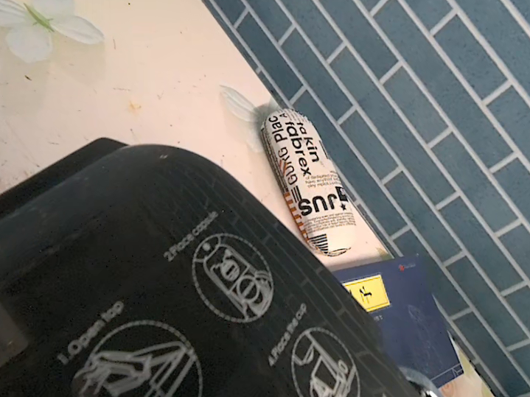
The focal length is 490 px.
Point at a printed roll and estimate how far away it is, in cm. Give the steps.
Location: (312, 188)
Endpoints: (274, 110), (344, 253)
Span in pixels = √((344 − 274)² + (253 − 110)²) = 159 px
Real span ≈ 15.5 cm
Distance = focal length × real span ÷ span in pixels = 490 × 15.5 ÷ 159 = 47.8 cm
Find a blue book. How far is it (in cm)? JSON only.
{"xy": [386, 286], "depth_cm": 52.6}
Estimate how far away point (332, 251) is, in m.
0.49
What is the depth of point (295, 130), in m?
0.53
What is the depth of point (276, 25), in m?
0.63
